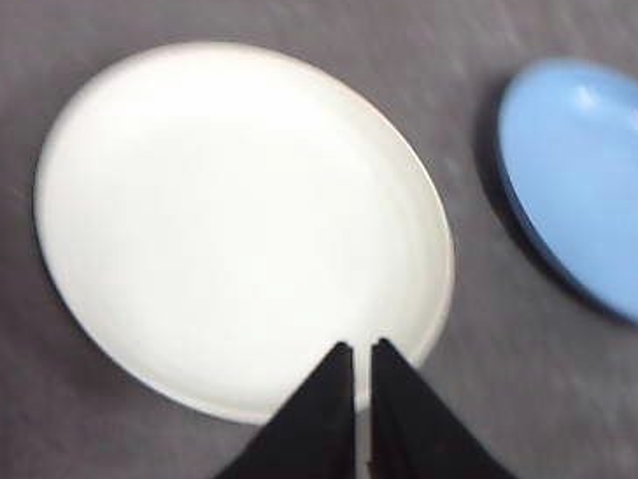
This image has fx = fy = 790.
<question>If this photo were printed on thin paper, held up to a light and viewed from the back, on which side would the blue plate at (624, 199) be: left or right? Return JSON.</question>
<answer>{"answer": "left"}</answer>
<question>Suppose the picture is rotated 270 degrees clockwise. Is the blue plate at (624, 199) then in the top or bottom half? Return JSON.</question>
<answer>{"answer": "top"}</answer>
